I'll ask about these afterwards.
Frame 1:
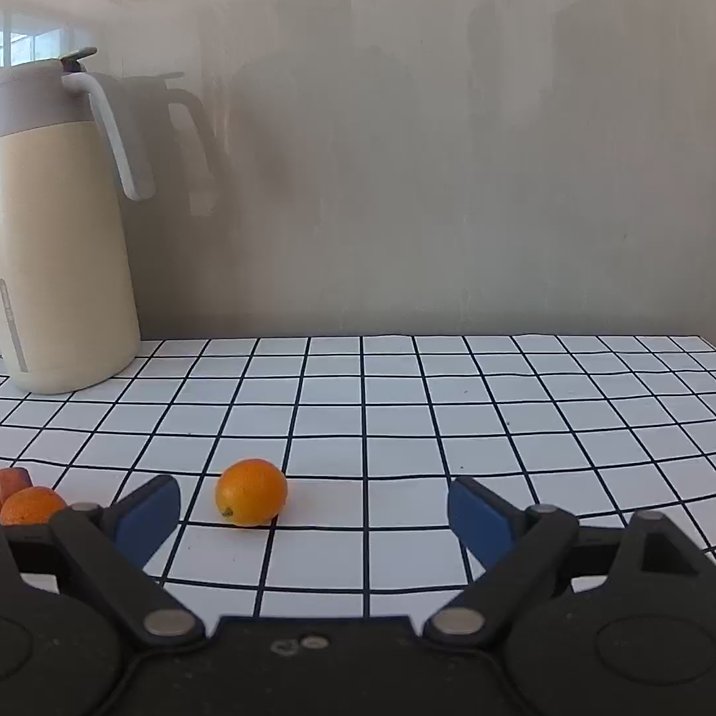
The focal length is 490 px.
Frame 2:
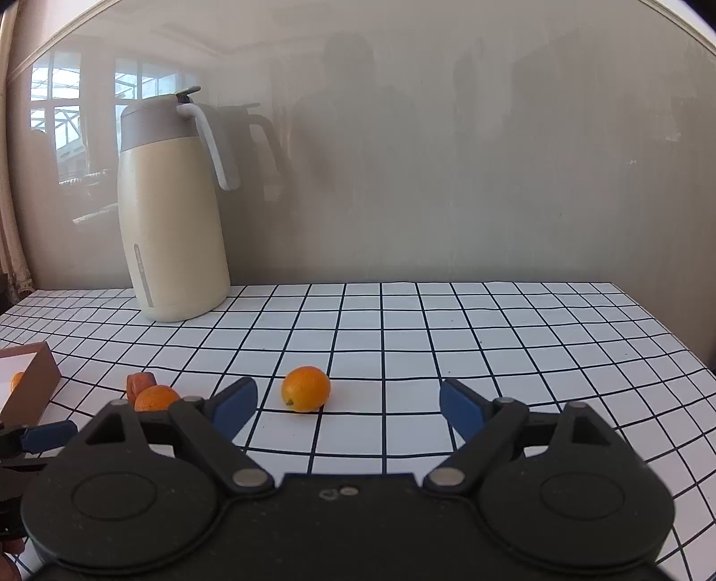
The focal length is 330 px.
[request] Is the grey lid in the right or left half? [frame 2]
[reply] left
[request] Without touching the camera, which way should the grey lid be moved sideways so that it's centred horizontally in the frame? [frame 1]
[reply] right
